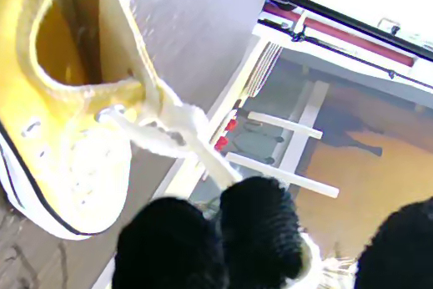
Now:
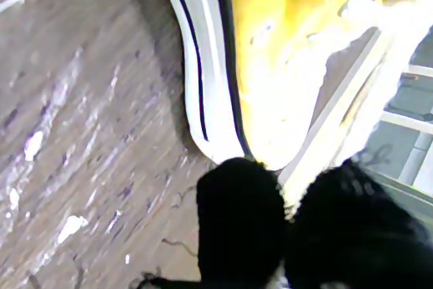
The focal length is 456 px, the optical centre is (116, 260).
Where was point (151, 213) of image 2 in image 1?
out of view
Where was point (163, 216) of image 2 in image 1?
out of view
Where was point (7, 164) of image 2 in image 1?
out of view
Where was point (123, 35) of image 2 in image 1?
out of view
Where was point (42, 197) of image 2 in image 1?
out of view
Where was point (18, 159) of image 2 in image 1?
out of view
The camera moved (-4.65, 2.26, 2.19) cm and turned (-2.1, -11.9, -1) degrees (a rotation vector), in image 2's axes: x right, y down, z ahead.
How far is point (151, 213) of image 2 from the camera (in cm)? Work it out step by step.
Match in image 1: out of view, so can't triangulate
Depth ≈ 27.3 cm
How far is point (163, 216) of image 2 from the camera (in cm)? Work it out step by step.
Match in image 1: out of view, so can't triangulate
Depth ≈ 29.8 cm
